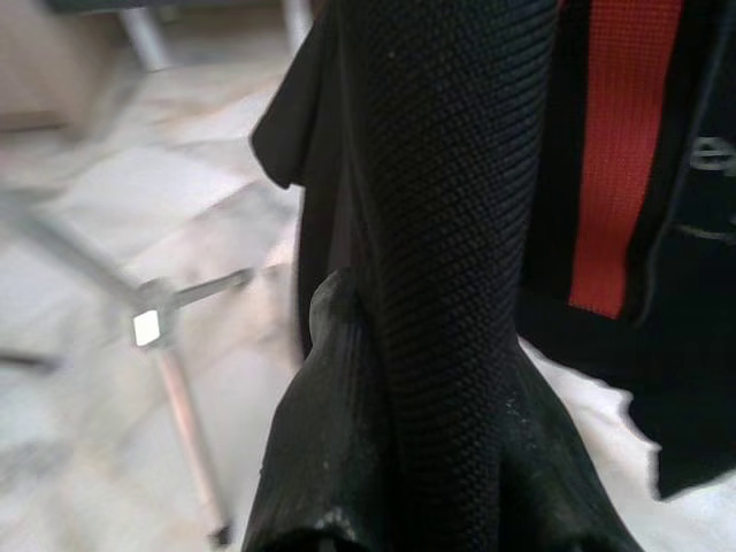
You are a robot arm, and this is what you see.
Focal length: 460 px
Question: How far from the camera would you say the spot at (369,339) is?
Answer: About 0.066 meters

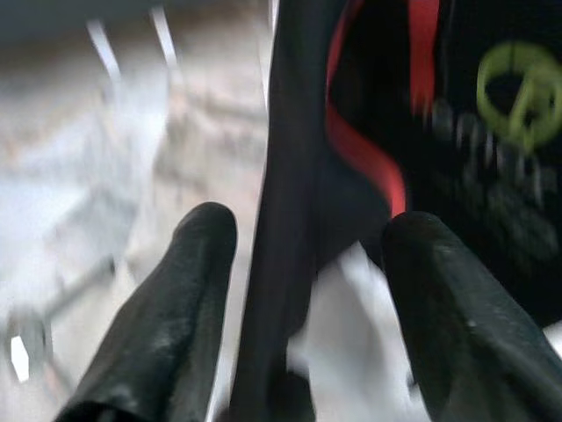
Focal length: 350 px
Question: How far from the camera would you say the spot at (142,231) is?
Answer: About 0.839 meters

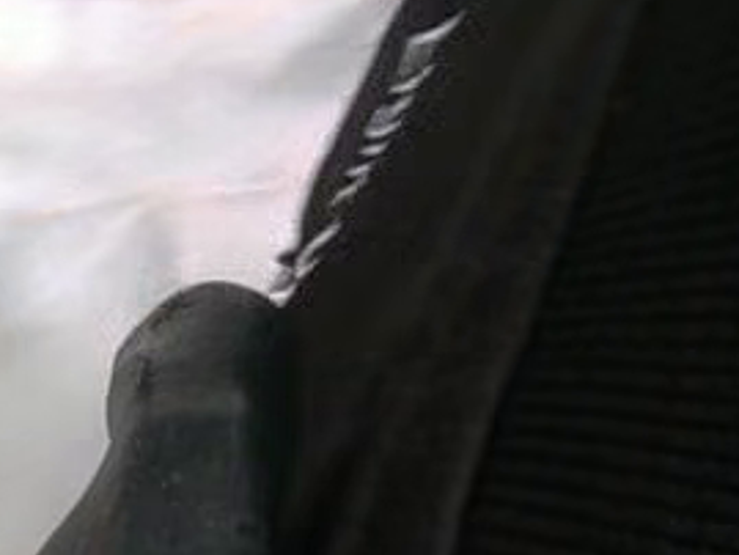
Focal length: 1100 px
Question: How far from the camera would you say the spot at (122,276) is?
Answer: About 0.796 meters

